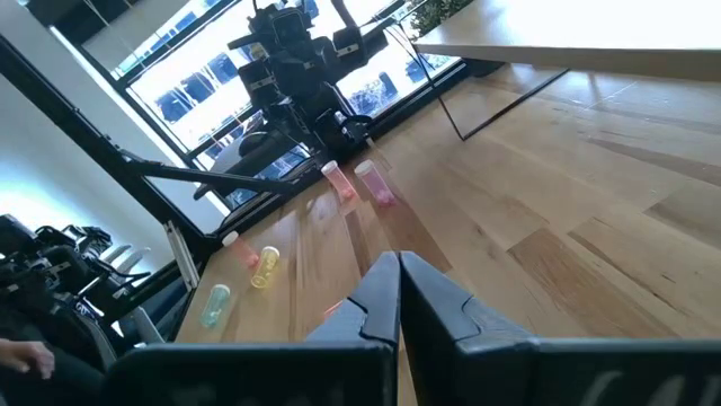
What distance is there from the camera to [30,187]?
288.7cm

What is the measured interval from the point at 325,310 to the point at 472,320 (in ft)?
1.132

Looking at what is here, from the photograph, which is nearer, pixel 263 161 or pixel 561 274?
pixel 561 274

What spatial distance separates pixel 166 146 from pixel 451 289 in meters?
3.858

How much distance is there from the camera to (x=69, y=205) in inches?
118.50

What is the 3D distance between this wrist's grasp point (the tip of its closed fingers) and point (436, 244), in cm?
27.0

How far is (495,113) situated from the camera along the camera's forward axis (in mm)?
526

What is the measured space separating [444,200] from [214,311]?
36.6 centimetres

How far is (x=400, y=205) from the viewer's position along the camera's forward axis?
0.474m

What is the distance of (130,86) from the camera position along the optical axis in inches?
125.86

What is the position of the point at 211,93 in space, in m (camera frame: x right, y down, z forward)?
(-1.455, -1.030, 3.363)

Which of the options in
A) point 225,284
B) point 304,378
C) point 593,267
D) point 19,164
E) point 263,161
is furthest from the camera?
point 19,164

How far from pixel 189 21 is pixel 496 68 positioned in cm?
336.2

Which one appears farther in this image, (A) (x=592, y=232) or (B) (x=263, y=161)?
(B) (x=263, y=161)

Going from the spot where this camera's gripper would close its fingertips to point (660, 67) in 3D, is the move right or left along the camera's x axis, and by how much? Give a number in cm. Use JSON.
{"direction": "right", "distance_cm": 10.3}

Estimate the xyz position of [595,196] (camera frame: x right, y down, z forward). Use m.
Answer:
(0.188, -0.006, 0.301)

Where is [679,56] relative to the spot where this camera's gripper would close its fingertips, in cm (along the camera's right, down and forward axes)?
(10.4, -7.3, 2.3)

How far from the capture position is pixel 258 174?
110.9 cm

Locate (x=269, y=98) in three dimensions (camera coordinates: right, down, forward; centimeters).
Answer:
(-14.8, -15.9, 54.9)

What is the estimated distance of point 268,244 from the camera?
63.0 cm

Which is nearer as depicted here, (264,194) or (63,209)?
(264,194)

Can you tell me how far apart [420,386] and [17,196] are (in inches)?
155.31

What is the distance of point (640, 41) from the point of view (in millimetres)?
152

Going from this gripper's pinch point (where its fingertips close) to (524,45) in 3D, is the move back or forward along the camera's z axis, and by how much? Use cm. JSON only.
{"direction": "forward", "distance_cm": 11.3}

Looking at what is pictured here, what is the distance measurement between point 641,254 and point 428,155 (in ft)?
1.089

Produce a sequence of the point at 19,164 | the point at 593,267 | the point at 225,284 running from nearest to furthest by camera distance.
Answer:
the point at 593,267 → the point at 225,284 → the point at 19,164

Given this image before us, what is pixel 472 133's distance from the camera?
0.515m
